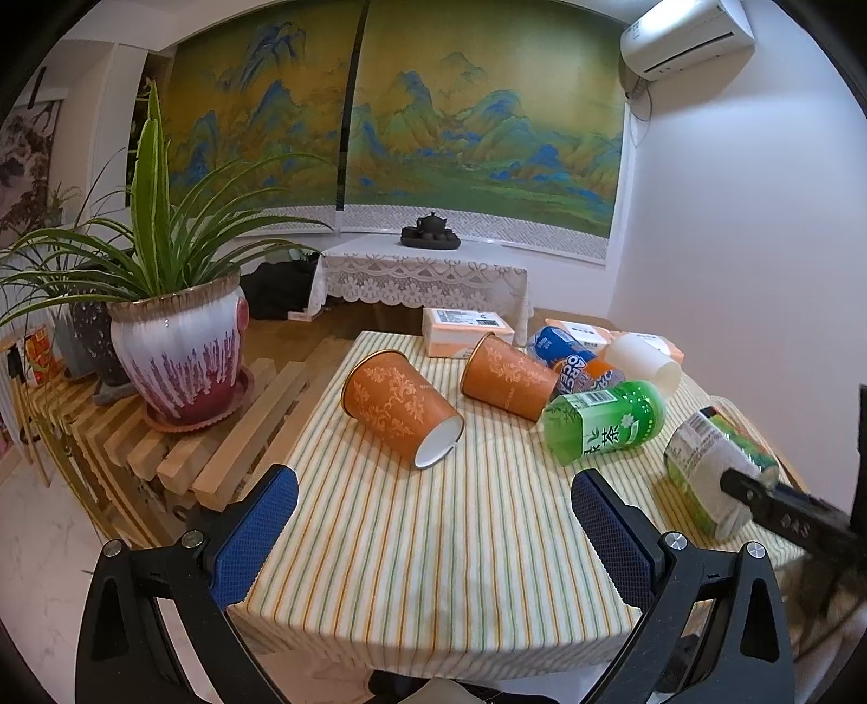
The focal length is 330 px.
| range to the fallen orange patterned paper cup at (401, 415) | 24.3 cm |
| the fallen orange patterned paper cup at (401, 415) actual length | 10.4 cm |
| the fallen orange patterned paper cup at (401, 415) real width | 5.8 cm |
